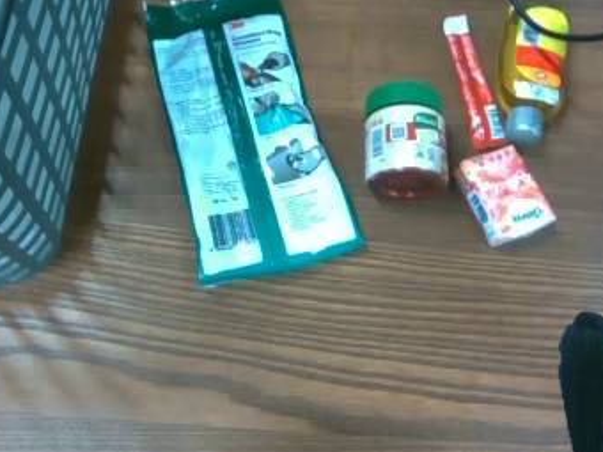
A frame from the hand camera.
In the pointing direction, the distance still to close between the jaws and the teal packet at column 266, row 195 is 35 centimeters.
The Euclidean distance from the gripper fingertips to the barcode at column 231, row 226 is 38 centimeters.
